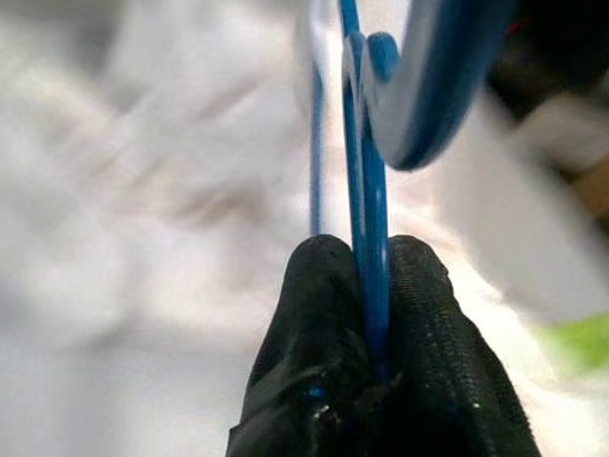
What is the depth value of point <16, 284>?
19.4 cm.
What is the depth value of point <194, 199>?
24.8 cm.
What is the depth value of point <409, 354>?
6.3 cm.
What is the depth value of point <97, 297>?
20.5 cm.
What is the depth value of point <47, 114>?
23.4 cm.
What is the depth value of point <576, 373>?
32.4 cm.
